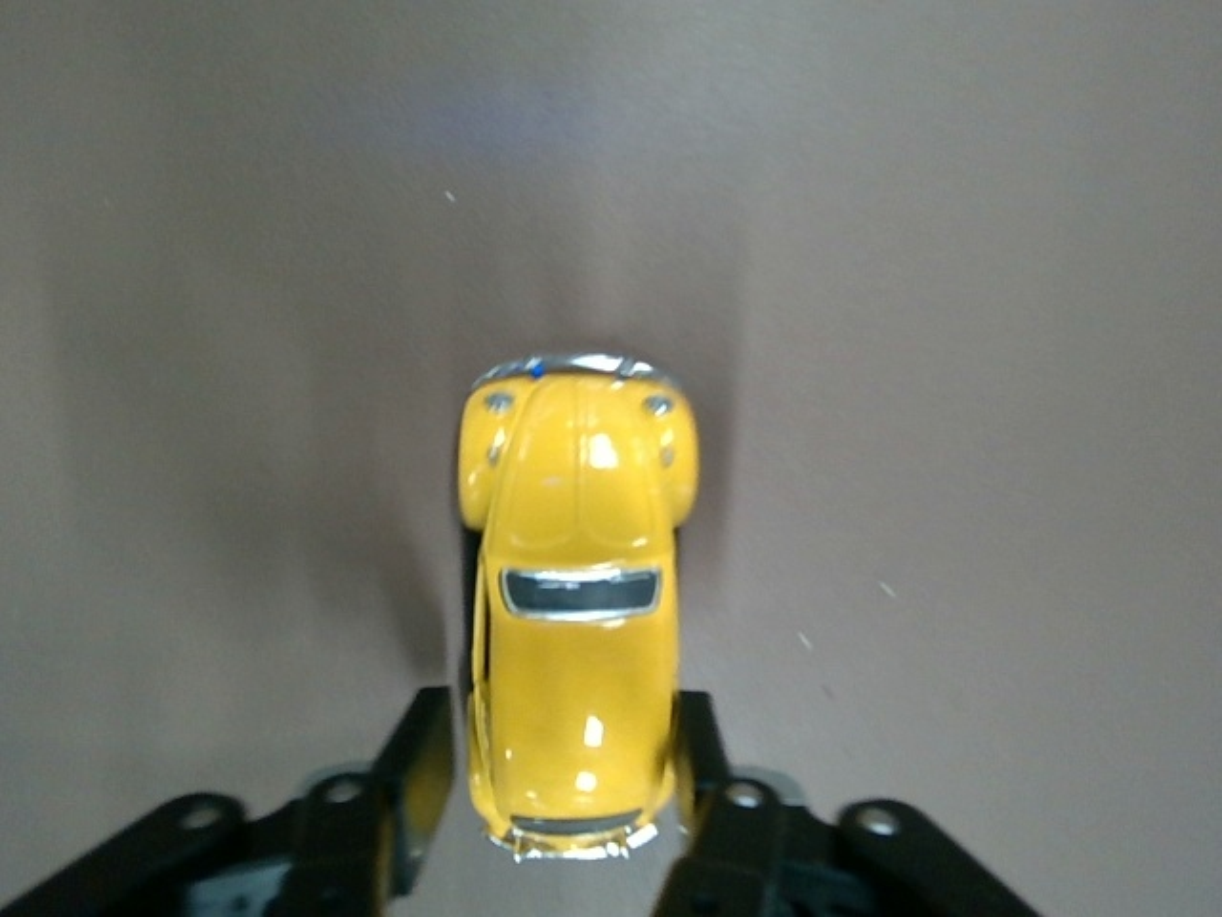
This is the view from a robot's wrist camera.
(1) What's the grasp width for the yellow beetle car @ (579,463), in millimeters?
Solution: 38 millimeters.
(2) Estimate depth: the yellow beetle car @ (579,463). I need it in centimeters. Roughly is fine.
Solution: 13 centimeters.
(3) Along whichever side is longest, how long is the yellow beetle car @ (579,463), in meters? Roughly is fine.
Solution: 0.10 meters.
